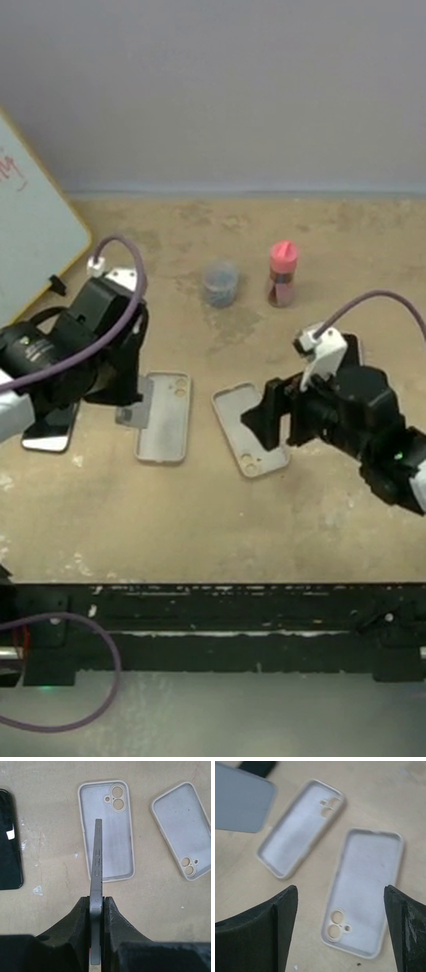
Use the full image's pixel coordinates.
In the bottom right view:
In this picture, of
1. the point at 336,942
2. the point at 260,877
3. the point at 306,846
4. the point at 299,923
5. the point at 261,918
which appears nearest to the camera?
the point at 261,918

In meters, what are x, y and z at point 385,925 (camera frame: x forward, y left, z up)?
(0.212, -0.075, -0.069)

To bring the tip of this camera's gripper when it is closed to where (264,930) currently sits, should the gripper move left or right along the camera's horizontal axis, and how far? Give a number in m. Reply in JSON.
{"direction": "left", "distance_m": 0.041}

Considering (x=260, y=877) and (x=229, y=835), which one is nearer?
(x=260, y=877)

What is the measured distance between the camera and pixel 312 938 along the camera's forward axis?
246 millimetres

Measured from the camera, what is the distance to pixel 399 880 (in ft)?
0.71

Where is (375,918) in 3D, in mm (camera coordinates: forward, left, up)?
(219, -65, -61)

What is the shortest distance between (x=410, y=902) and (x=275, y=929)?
0.242 ft

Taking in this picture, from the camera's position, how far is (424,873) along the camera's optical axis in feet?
0.68

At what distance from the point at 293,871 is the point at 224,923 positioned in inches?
7.86

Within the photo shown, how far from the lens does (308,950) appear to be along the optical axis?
24.4 cm

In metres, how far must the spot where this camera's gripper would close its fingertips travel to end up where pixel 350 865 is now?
0.10

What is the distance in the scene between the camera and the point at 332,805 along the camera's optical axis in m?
0.28

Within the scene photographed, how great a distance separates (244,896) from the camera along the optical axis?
30.9 centimetres

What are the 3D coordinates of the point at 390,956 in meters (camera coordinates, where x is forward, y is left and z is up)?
(0.202, -0.077, -0.101)

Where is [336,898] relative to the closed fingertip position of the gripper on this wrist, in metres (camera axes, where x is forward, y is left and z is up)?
(0.097, -0.005, -0.023)

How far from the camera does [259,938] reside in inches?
3.35

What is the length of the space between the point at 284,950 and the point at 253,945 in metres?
0.04

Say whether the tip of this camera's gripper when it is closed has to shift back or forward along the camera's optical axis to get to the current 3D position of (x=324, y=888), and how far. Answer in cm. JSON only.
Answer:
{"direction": "forward", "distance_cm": 10.8}

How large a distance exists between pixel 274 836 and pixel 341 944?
0.19 meters

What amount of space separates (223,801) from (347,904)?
180mm

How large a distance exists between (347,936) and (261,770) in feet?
1.04

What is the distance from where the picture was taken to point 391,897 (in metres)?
0.12

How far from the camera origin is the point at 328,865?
26.2 cm

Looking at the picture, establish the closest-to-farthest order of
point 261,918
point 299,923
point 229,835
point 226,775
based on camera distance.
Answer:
point 261,918, point 226,775, point 299,923, point 229,835

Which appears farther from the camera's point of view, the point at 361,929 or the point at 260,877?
the point at 260,877

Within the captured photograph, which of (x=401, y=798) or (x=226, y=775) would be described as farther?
(x=401, y=798)
